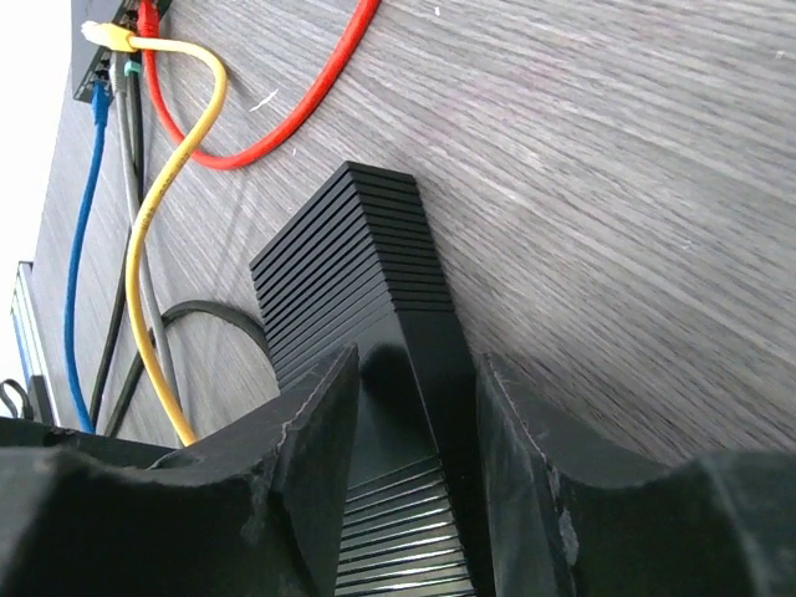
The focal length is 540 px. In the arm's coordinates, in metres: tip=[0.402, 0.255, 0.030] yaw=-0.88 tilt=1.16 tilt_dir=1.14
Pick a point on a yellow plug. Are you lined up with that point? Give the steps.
Yellow plug: pixel (105, 34)
Where the gripper would land if it went straight down: (409, 361)
Offset right in the picture: about -0.264 m
Offset up in the picture: about 0.204 m
Picture right, in the arm's axes = (cos(yaw), sin(yaw)) = (cos(-0.88), sin(-0.88)) = (0.637, -0.771)
Picture up, in the arm's axes = (-sin(yaw), cos(yaw)) = (0.771, 0.637)
Move = offset right * picture right + offset up * picture up = -0.264 * (0.637, -0.771) + 0.204 * (0.771, 0.637) = (-0.011, 0.333) m
Goal = tip + move = (0.402, 0.255) + (-0.011, 0.333) = (0.391, 0.588) m
Length of the move = sqrt((-0.011)^2 + 0.333^2) = 0.333 m
Lined up (within 0.02 m)? 0.333 >= 0.02, so no
